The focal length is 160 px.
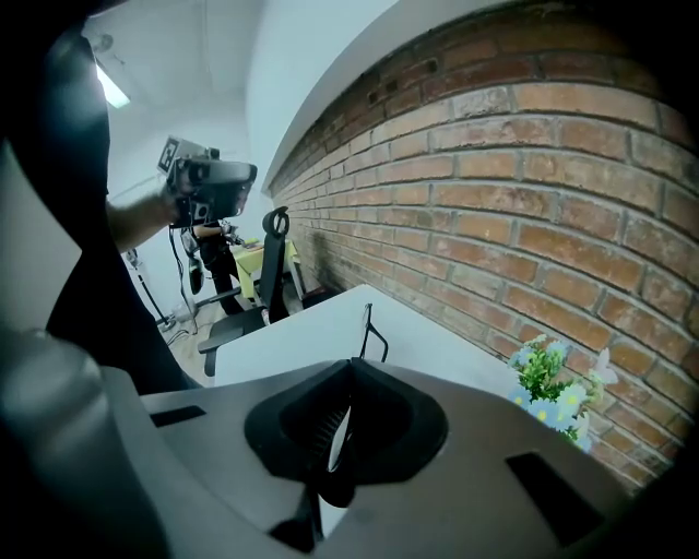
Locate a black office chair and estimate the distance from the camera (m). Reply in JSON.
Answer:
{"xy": [275, 269], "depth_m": 0.744}

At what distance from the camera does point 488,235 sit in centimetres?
25.5

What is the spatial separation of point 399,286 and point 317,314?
29.0 centimetres

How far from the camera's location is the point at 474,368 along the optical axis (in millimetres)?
293

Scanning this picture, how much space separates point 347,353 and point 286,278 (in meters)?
2.476

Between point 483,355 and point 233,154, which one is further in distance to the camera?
point 233,154

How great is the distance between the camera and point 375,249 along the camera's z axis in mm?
577

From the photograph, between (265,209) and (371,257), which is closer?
(371,257)

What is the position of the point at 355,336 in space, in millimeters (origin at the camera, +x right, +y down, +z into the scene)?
(11, 160, 442)

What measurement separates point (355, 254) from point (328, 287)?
530 mm

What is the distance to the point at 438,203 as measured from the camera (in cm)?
32.3

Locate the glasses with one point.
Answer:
(367, 328)

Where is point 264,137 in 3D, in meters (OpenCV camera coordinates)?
(-0.620, -1.020, 0.880)

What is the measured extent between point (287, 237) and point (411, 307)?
5.865 ft

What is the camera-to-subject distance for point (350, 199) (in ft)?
1.967

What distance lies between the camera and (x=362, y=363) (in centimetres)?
9.9

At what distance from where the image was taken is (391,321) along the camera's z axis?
476mm

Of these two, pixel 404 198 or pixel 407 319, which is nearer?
pixel 404 198

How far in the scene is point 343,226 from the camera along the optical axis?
70.8cm
